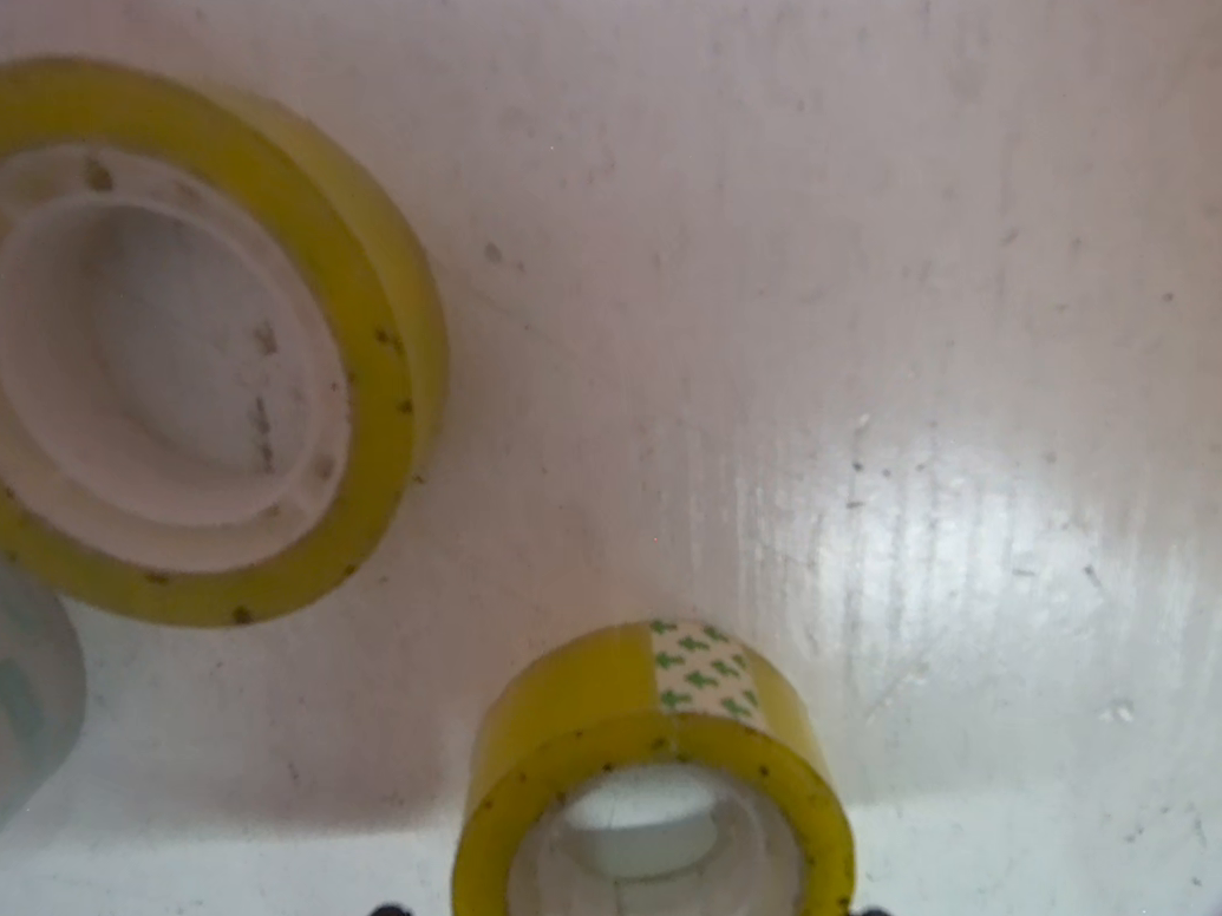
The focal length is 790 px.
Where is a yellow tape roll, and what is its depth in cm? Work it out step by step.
Position in the image: (57, 162)
Edges: (82, 599), (196, 91)
Span in the image = √((196 - 82)² + (599 - 91)²) = 521 px
Real span ≈ 4.5 cm
Distance from the camera = focal length · real span / span in the image = 790 · 4.5 / 521 = 6.8 cm
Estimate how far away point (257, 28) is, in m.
0.075
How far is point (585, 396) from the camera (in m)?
0.089
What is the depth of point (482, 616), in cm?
9.8
